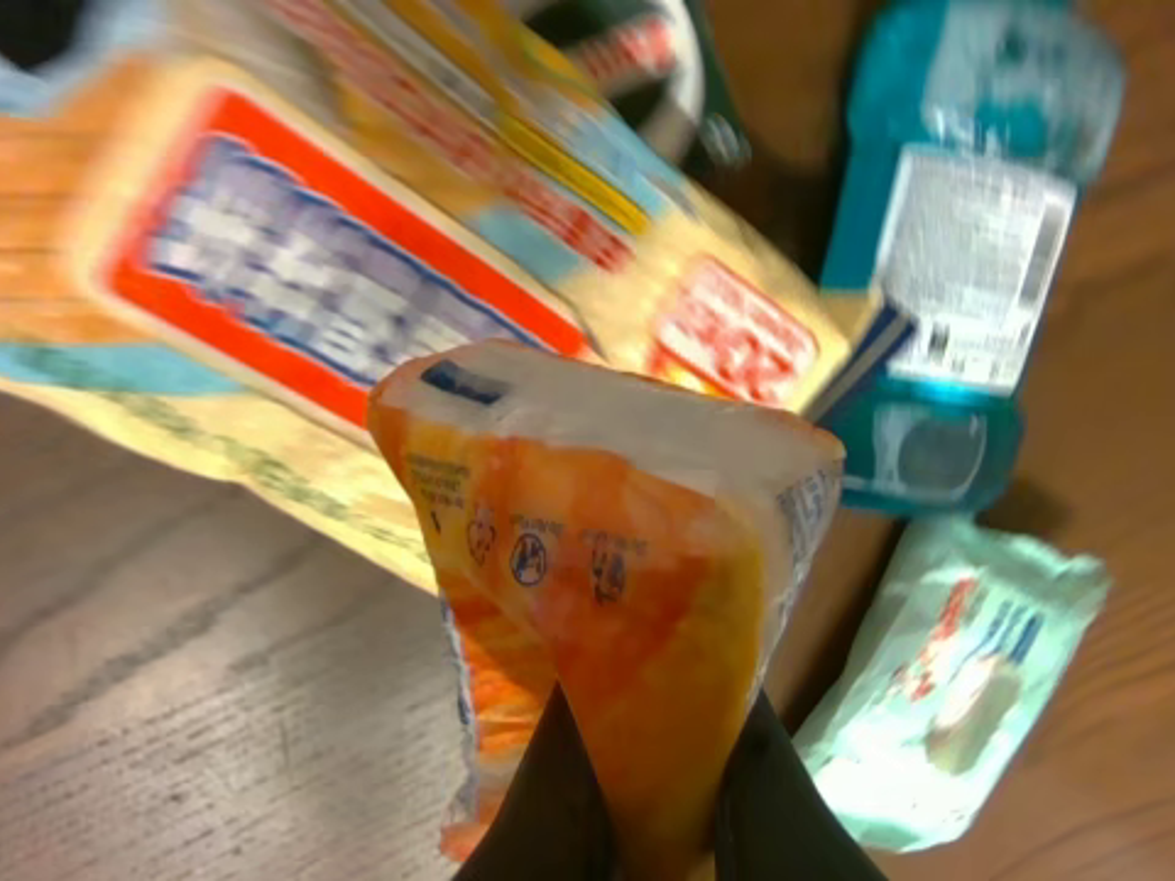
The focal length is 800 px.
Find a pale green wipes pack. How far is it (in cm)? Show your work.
Pixel: (987, 600)
Endpoints: (858, 636), (1030, 730)
Size in the image = √((1030 - 858)² + (730 - 636)²) = 196 px
Physical size ≈ 6.5 cm
Distance from the camera = focal length · physical size / size in the image = 800 · 6.5 / 196 = 26.5 cm
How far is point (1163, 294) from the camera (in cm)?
28.2
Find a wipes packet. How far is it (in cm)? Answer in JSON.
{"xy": [622, 529], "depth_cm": 7.0}
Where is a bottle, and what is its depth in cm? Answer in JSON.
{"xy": [987, 74], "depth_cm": 19.5}
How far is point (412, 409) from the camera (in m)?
0.092
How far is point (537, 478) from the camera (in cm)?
7.6
